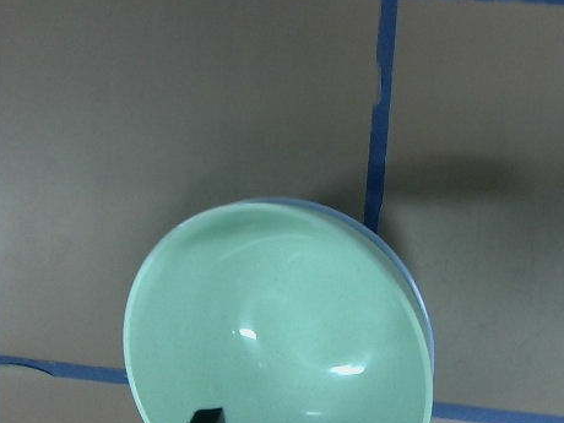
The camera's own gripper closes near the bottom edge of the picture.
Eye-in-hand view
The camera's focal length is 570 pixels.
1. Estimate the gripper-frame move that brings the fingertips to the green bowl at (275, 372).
Left 5.7 cm, down 5.3 cm, forward 16.6 cm.
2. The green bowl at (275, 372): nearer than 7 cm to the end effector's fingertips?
Nope.
